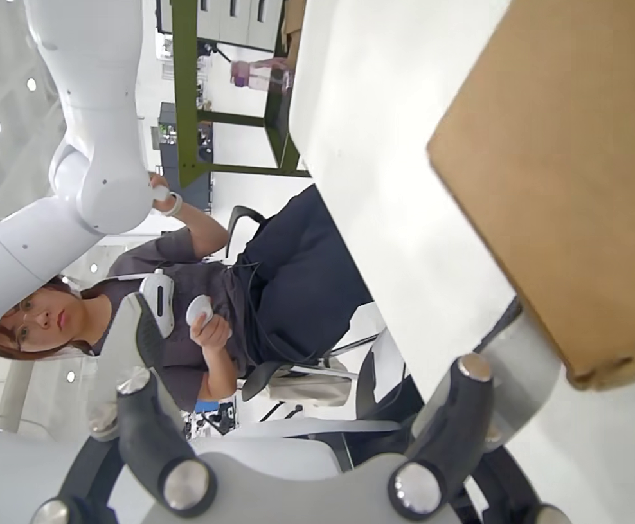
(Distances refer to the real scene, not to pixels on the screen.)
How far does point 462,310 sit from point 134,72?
401 millimetres

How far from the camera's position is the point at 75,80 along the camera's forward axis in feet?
0.94

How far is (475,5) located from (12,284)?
1.725ft

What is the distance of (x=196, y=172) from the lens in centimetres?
86.6

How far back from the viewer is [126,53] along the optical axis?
298mm

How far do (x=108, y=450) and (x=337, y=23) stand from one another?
0.39 m

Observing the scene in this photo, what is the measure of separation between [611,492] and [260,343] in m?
0.69

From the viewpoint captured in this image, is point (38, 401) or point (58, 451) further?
point (38, 401)

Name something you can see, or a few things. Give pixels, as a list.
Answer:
- carton (607, 160)

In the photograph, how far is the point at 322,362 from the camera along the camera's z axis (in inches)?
36.84

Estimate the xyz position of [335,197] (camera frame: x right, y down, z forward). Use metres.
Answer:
(0.018, -0.075, 0.355)

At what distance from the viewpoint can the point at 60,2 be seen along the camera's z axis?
238mm

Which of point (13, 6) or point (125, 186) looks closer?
point (125, 186)

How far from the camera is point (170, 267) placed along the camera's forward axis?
2.615 feet

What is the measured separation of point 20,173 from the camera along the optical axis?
459.0cm

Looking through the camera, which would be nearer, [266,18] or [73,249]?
[73,249]

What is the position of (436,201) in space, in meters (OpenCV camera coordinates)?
(0.079, -0.041, 0.207)

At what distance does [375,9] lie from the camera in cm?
25.0
